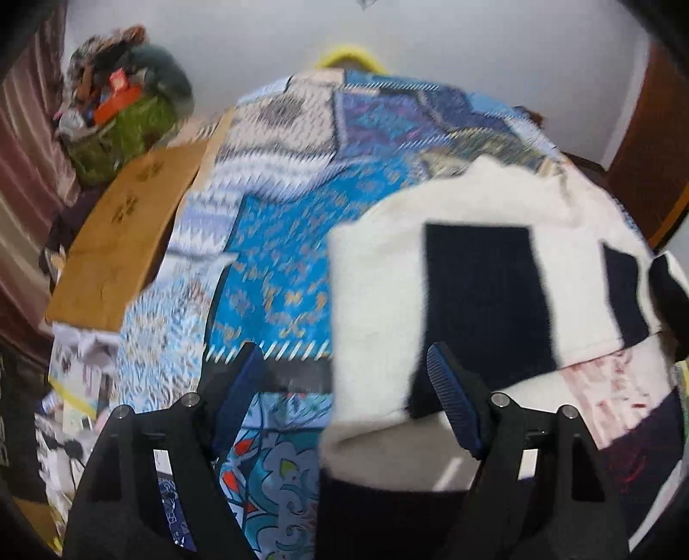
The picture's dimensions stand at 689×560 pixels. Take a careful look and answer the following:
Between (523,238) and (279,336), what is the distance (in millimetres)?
221

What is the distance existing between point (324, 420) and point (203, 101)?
1629mm

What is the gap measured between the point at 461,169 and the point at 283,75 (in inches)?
50.31

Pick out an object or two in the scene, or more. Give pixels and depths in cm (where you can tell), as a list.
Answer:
- blue patchwork quilt [280, 258]: 26.2 cm
- cluttered green basket [120, 125]
- wooden board [125, 241]: 35.3 cm

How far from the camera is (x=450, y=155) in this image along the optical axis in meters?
0.308

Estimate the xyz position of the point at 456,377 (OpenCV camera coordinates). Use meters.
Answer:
(0.039, 0.035, 0.084)

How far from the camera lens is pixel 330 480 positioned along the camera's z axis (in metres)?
0.111

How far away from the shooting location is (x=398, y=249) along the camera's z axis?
0.202 m

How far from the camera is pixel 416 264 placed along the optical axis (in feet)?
0.636

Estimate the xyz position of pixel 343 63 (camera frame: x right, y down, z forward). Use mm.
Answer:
(-11, -1059, 993)

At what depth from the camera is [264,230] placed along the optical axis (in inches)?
13.29

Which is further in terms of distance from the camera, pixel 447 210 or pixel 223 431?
pixel 447 210

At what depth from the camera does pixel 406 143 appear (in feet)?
1.297

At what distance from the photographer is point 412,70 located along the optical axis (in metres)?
1.030

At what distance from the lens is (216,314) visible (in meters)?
0.227

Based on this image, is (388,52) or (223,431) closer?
(223,431)

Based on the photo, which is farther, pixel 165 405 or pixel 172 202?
pixel 172 202

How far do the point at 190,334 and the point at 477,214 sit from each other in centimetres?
28.3
